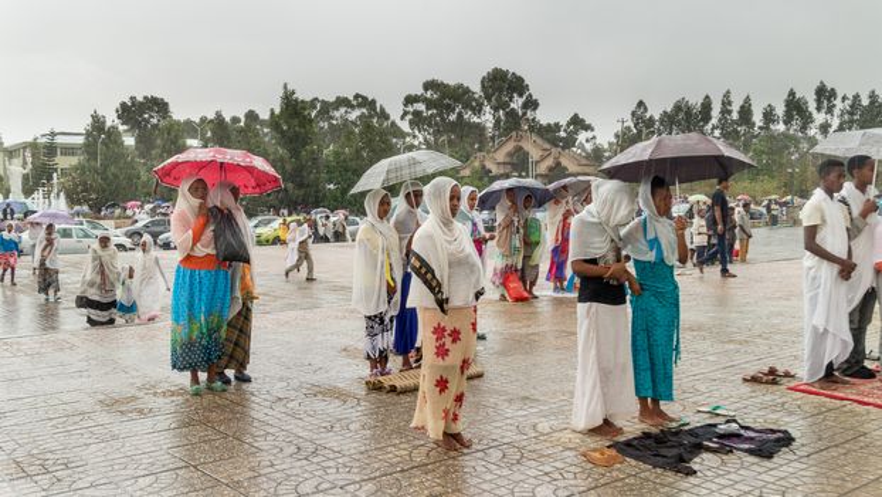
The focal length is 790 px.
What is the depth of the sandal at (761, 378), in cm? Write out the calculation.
Edge pixels: (741, 377), (781, 381)
True size ~ 32.5 cm
Size in the image = sqrt((781 - 741)**2 + (381 - 377)**2) = 40 px
Depth = focal length * true size / size in the image = 790 * 32.5 / 40 = 641.9 cm
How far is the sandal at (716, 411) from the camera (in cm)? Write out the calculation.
Edge pixels: (697, 407), (735, 414)
True size ~ 27.1 cm
Size in the image = sqrt((735 - 697)**2 + (414 - 407)**2) = 39 px
Depth = focal length * true size / size in the image = 790 * 27.1 / 39 = 548.9 cm
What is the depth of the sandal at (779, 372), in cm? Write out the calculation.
Edge pixels: (758, 371), (796, 375)
True size ~ 31.4 cm
Size in the image = sqrt((796 - 758)**2 + (375 - 371)**2) = 38 px
Depth = focal length * true size / size in the image = 790 * 31.4 / 38 = 652.8 cm
